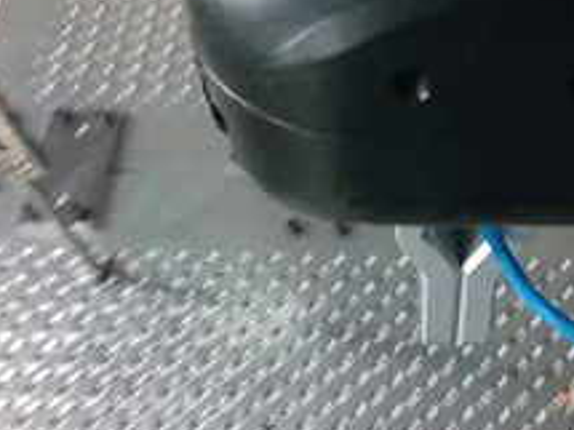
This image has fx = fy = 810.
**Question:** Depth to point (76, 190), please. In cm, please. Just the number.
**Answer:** 56.5

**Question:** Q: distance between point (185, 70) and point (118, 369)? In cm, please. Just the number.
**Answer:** 23.7

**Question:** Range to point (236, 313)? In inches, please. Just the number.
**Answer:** 19.6

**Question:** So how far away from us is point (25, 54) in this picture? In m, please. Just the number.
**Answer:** 0.652

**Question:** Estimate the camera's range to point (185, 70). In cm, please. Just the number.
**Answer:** 61.9

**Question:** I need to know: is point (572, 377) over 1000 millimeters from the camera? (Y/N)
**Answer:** N.

